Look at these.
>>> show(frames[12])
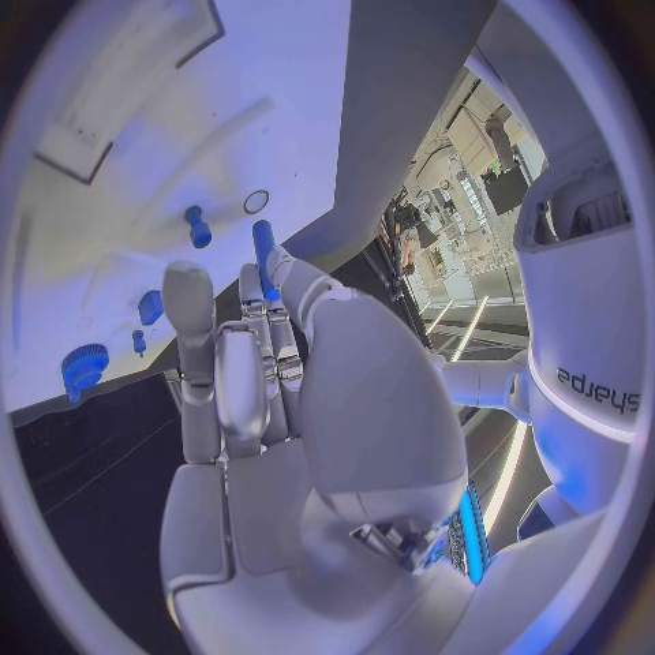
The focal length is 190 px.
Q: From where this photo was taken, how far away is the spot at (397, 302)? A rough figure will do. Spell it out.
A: sixty-nine centimetres
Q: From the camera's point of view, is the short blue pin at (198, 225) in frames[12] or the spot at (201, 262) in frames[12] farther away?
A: the spot at (201, 262) in frames[12]
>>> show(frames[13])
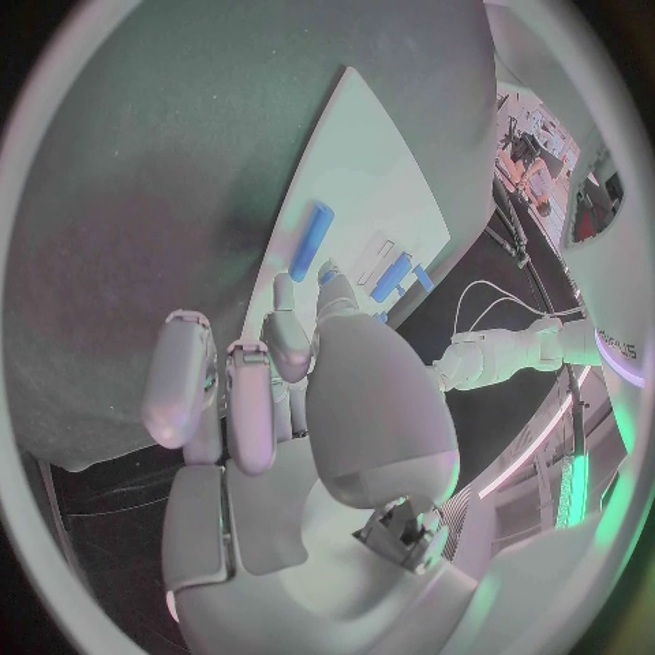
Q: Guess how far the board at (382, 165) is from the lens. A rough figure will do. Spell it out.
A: twelve centimetres
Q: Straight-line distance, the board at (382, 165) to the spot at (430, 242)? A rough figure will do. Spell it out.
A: twenty-one centimetres
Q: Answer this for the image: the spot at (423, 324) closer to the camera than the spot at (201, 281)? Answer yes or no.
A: no
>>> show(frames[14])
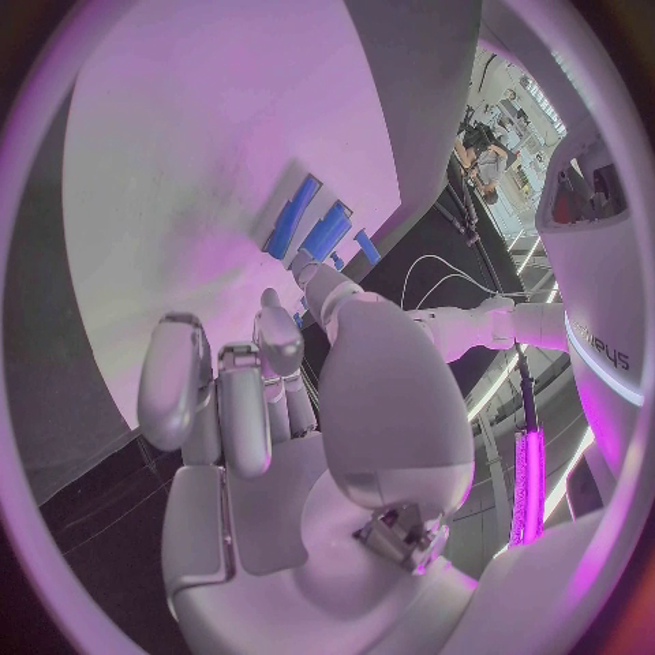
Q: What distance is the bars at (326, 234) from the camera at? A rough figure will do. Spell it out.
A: fourteen centimetres
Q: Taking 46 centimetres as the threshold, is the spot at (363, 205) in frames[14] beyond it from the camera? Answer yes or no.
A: no
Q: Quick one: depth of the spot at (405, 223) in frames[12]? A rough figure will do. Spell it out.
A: two hundred forty-nine centimetres
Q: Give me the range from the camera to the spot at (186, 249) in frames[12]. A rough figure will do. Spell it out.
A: twelve centimetres
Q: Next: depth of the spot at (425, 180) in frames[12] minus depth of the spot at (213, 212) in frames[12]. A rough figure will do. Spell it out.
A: two hundred four centimetres
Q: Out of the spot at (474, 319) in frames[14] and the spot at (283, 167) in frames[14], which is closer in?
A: the spot at (283, 167) in frames[14]
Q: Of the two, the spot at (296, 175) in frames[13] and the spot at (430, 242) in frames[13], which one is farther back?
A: the spot at (430, 242) in frames[13]
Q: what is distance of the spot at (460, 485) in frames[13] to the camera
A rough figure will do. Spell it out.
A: eighty-seven centimetres
